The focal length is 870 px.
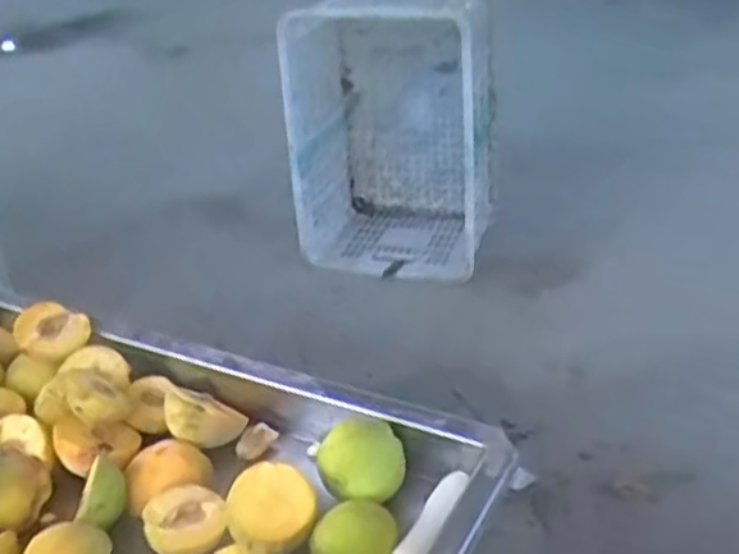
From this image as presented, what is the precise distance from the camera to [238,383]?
726 mm

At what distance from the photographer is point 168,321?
2.053 m

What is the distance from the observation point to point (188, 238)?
189.0 centimetres

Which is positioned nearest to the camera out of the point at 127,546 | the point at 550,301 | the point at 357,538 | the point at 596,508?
the point at 357,538

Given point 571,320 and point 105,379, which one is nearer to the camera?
point 105,379

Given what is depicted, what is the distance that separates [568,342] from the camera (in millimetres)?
1511

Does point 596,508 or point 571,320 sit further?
point 571,320

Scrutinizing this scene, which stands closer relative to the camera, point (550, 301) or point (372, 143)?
point (550, 301)

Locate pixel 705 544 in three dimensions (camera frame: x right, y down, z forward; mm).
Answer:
(415, 331, 1076)

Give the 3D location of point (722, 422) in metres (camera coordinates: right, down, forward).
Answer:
(0.529, 0.218, 1.300)

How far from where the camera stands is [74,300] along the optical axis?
6.861ft

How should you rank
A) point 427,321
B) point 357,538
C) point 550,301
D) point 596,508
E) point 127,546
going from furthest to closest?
point 427,321
point 550,301
point 596,508
point 127,546
point 357,538

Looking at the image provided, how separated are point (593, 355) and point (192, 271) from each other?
0.911m

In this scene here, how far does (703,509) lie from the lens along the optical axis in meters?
1.118

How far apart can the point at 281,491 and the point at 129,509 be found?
13.7 centimetres

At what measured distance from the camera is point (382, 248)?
5.643 feet

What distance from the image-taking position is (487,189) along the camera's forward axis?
1.678 m

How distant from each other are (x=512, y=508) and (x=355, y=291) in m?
0.704

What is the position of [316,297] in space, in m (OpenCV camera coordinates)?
(-0.108, 0.042, 1.792)

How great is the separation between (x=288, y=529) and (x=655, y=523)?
68.5 centimetres

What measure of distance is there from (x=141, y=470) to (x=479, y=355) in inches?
42.92

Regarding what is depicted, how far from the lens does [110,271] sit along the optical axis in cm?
204.2

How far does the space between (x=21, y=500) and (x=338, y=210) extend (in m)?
1.182
